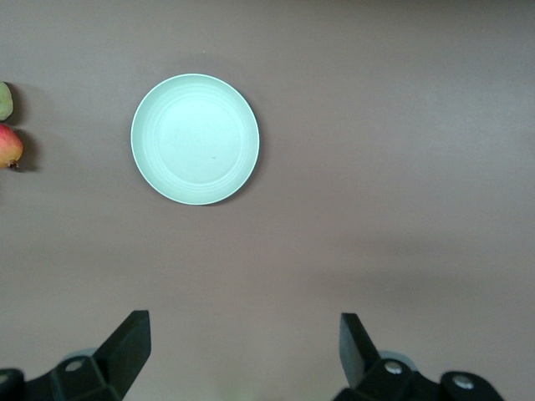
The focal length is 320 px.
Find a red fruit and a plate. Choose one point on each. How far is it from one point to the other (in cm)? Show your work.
Red fruit: pixel (12, 146), depth ≈ 55.7 cm
Plate: pixel (196, 137), depth ≈ 58.4 cm
Difference across the image ≈ 31.6 cm
Depth difference = 58.4 - 55.7 = 2.7 cm
Straight-line distance = sqrt(difference across the image^2 + depth difference^2) = sqrt(31.6^2 + 2.7^2) = 31.7 cm
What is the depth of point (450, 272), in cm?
61.1
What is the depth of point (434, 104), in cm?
56.8
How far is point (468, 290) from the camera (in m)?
0.615
